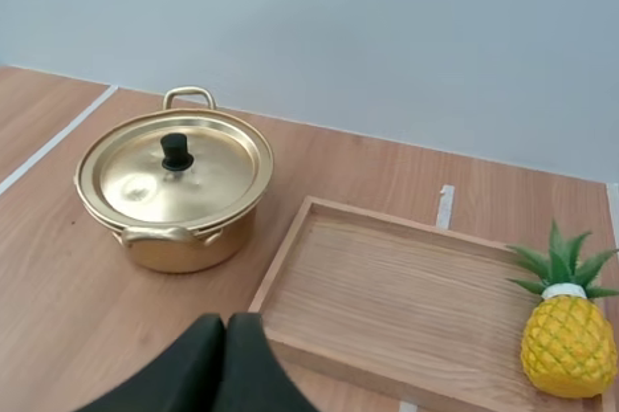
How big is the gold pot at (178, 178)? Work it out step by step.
Physical span ≈ 16.7 cm
Edges: (128, 121), (242, 247)
Span in the image = √((242 − 128)² + (247 − 121)²) = 170 px
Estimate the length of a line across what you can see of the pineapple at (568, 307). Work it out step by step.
Physical span ≈ 12.5 cm
Edges: (559, 233), (580, 397)
Span in the image = √((580 − 559)² + (397 − 233)²) = 165 px
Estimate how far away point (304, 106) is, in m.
0.617
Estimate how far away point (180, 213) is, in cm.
41.1
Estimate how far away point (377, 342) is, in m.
0.395
